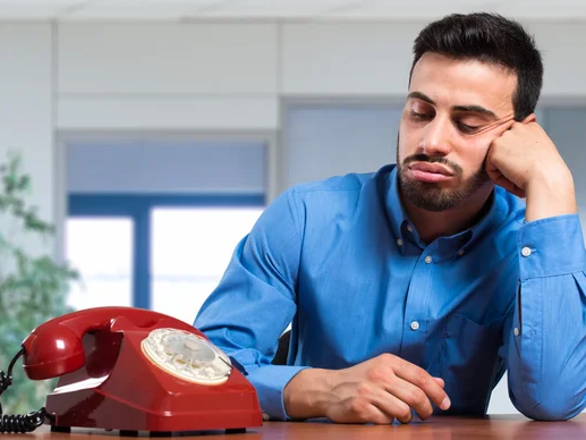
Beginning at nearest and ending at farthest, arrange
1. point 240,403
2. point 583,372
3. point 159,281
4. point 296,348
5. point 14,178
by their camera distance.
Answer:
point 240,403, point 583,372, point 296,348, point 14,178, point 159,281

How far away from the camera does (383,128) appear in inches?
249

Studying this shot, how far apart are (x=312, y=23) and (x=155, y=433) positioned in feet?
17.4

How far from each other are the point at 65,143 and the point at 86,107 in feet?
0.86

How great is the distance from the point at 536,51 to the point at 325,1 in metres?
4.18

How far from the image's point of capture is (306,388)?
1.37 meters

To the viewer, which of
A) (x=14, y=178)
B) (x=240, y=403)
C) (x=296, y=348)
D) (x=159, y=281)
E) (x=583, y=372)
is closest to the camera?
(x=240, y=403)

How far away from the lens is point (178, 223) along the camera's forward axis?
9.51m

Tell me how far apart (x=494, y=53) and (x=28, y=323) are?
4739 millimetres

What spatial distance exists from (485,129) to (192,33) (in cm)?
480

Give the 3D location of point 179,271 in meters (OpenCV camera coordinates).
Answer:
(-1.00, 0.45, 9.07)

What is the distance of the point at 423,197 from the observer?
5.10ft

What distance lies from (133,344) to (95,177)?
9.13m

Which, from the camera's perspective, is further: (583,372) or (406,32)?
(406,32)

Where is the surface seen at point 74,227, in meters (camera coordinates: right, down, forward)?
(-2.11, 0.07, 9.96)

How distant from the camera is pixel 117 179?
9953mm

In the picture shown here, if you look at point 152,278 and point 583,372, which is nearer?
point 583,372

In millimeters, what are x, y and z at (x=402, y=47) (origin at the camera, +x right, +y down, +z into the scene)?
(665, -1046, 6236)

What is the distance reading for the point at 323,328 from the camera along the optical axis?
1.64 meters

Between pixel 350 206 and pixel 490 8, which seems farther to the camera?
pixel 490 8

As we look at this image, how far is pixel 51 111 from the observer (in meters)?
6.17

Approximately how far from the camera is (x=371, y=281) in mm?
1620

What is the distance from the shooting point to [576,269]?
1.44 metres
